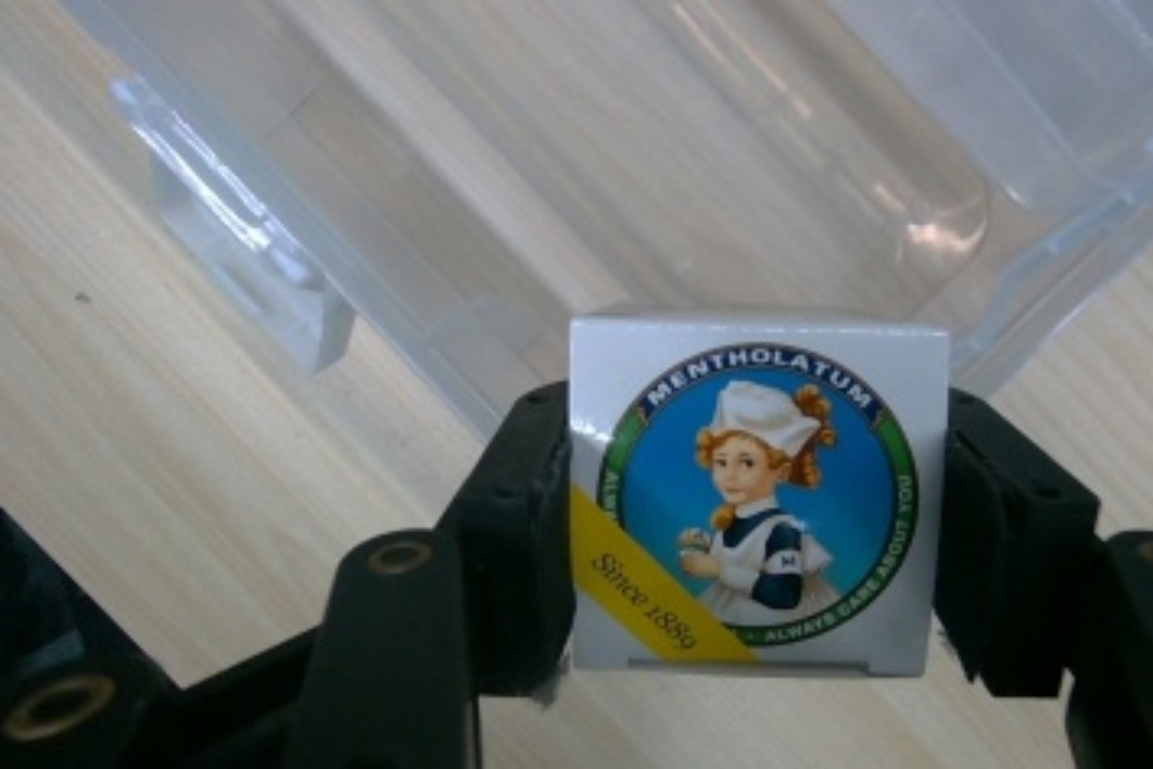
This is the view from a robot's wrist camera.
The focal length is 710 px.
the small printed box aperture needed - 4.5 centimeters.
the small printed box camera depth - 8.5 centimeters.
